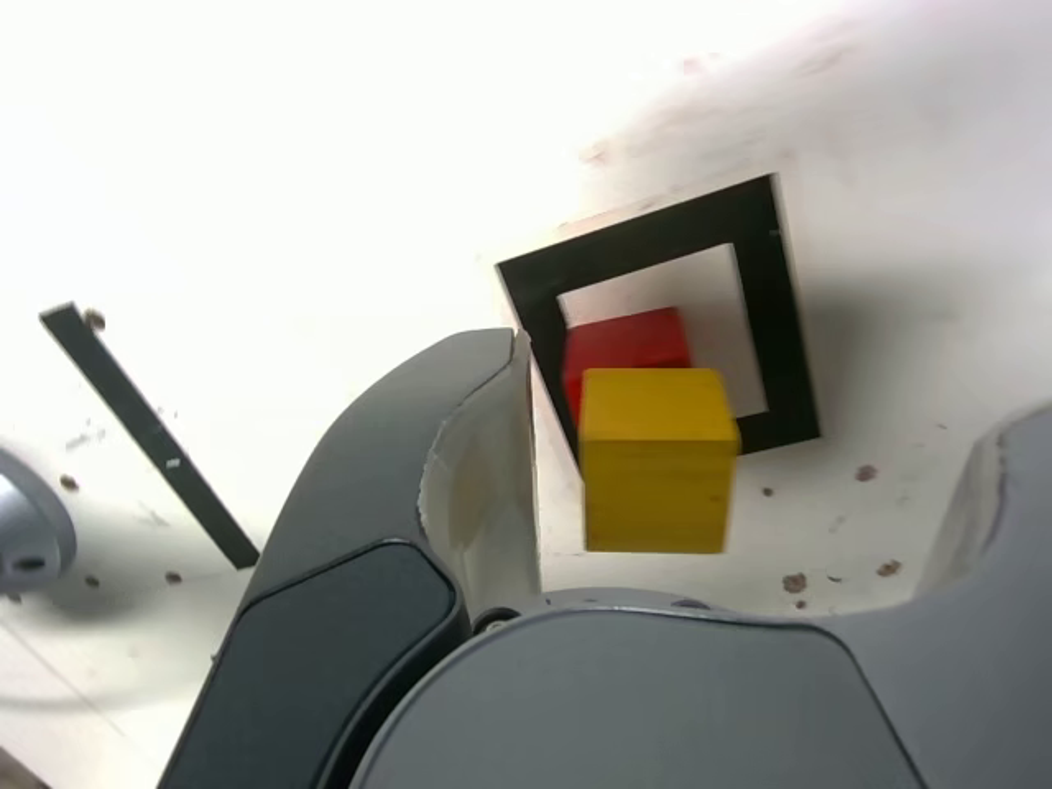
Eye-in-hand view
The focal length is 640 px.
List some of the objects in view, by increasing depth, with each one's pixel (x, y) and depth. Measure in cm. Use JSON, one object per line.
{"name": "black square frame", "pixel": [743, 216], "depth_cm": 21.3}
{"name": "red cube", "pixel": [656, 339], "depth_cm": 21.4}
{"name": "black strip", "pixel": [97, 365], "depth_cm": 27.4}

